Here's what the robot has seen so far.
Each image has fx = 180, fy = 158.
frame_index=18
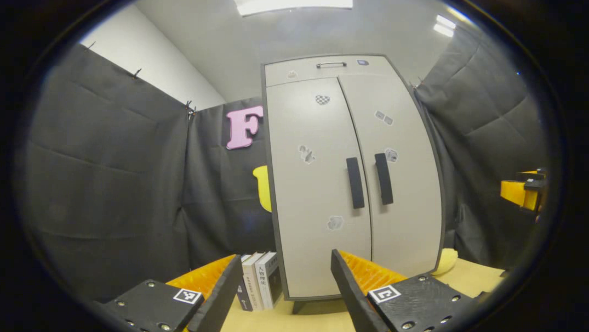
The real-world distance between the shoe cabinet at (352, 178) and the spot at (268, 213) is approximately 66.4 centimetres.
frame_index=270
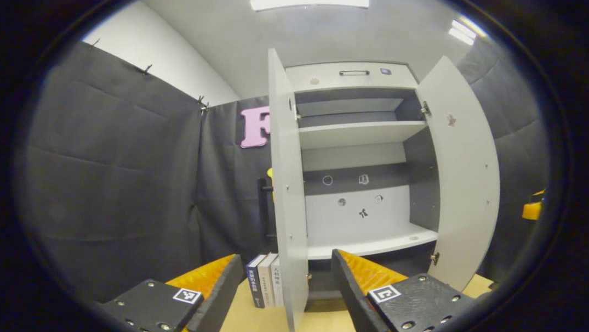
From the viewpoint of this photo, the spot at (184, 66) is 122.0 centimetres away.
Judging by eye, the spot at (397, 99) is 61.8 centimetres from the camera.
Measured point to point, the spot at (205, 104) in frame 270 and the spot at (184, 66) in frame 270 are 69.0 centimetres apart.
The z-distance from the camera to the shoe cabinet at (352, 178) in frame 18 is 43.1 centimetres.
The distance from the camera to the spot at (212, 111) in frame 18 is 116.5 centimetres.
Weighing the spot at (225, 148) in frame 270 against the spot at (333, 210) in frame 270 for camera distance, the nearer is the spot at (333, 210) in frame 270.
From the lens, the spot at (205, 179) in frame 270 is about 102.9 centimetres away.
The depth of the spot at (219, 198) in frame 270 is 102.3 centimetres.
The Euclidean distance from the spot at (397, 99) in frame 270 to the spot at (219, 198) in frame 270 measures 116.0 centimetres.
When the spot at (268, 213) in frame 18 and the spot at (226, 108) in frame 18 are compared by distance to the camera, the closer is the spot at (268, 213) in frame 18.
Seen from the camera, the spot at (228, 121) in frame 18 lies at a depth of 113.7 centimetres.
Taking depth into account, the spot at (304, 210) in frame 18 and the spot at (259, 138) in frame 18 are 74.3 centimetres apart.
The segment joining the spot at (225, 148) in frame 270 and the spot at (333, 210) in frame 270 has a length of 81.1 centimetres.
